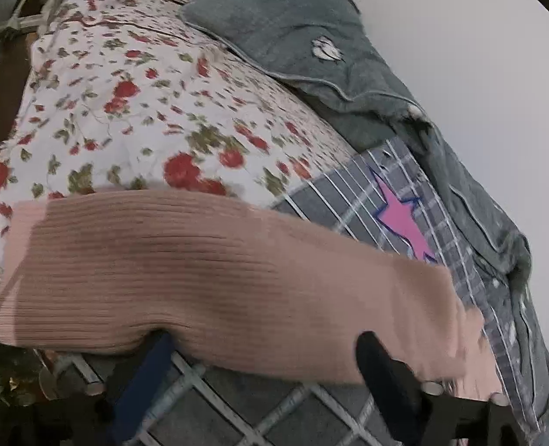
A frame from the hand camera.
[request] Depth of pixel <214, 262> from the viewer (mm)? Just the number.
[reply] 106
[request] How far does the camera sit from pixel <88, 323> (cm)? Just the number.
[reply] 7.8
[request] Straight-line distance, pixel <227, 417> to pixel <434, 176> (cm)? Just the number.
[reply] 49.0
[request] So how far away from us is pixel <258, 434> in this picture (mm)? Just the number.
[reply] 89
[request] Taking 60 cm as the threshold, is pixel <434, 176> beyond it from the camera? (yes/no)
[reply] no
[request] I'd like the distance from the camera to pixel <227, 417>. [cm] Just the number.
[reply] 8.9
